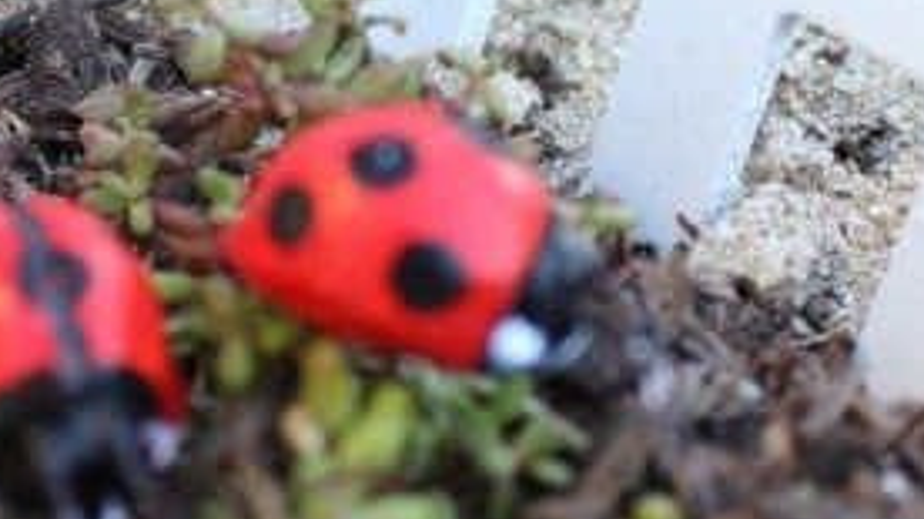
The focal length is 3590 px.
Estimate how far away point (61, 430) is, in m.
0.193
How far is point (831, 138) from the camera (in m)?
0.251
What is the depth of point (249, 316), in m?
0.205
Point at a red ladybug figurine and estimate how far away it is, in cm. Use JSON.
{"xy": [416, 242], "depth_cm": 19.6}
